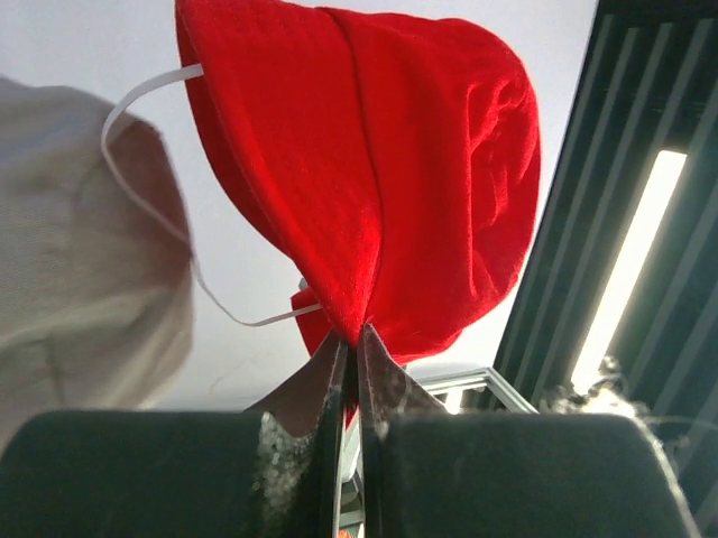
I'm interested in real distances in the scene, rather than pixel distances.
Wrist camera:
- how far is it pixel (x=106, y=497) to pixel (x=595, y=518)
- 34 mm
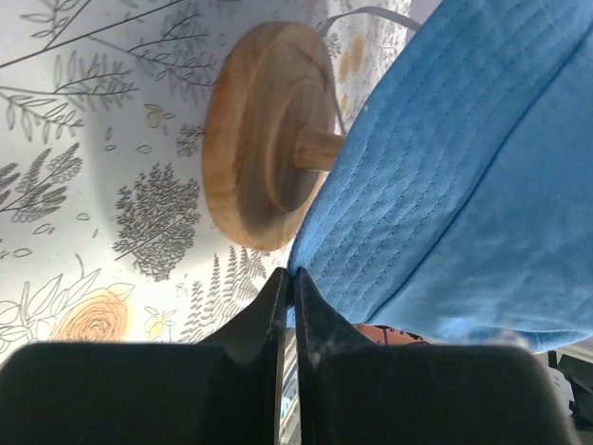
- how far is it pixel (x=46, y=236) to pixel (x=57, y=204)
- 12 mm
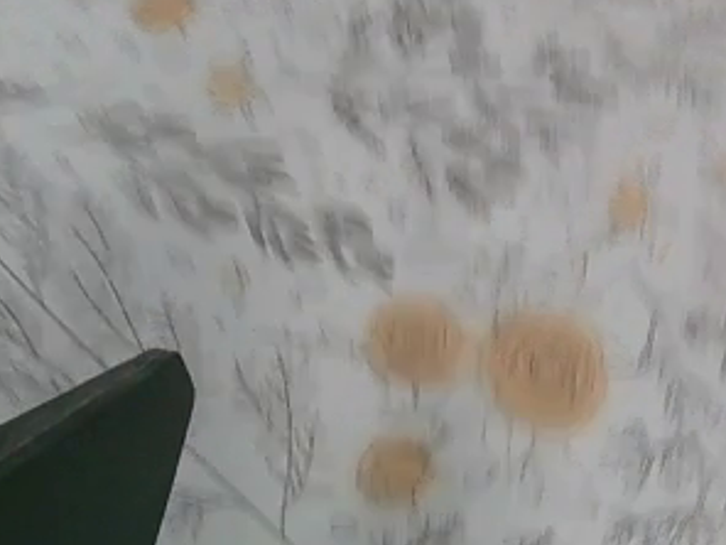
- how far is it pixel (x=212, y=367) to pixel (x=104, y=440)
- 154 mm
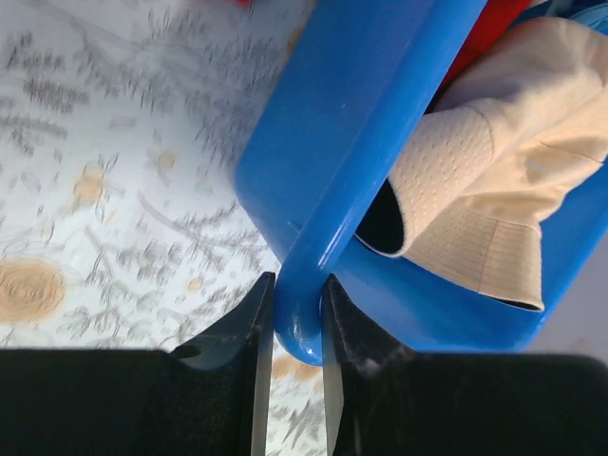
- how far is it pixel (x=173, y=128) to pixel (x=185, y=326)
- 140 mm
